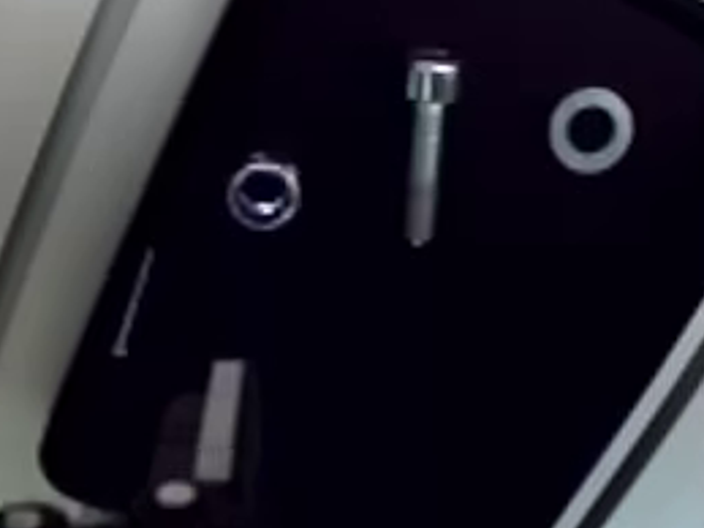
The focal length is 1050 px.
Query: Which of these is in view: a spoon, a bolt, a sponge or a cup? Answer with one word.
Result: Bolt
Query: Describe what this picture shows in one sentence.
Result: A few pieces of metal hardware, including a silver bolt and two ring-shaped parts, lie spread out on a very dark surface with pale edges around it.
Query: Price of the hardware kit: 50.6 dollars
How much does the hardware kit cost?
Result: The hardware kit costs 50.6 dollars.
Query: Say the depth of the nut at [262, 191]. (Unit: cm) Round it. Reply in plain English.
Result: From the viewpoint of this photo, the nut at [262, 191] is 27 cm away.
Query: Measure the washer at [591, 129] to the point at [580, 298], straight line. (Unit: cm) Round it. Reply in plain English.
Result: The distance separating the washer at [591, 129] and the point at [580, 298] is roughly 5 cm.
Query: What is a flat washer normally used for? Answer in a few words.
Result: Spreading a fastener's load
